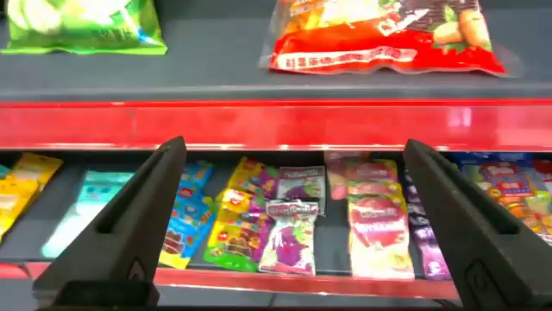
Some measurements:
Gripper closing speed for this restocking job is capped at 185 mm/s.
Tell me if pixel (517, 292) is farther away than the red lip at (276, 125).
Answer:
no
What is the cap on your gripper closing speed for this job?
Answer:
185 mm/s
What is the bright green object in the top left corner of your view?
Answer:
A green snack bag
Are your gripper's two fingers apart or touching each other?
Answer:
Apart
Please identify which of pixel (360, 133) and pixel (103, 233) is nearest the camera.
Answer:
Pixel (103, 233) is nearer the lens.
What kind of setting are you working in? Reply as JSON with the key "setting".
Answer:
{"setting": "store shelves stocked with packaged snacks"}
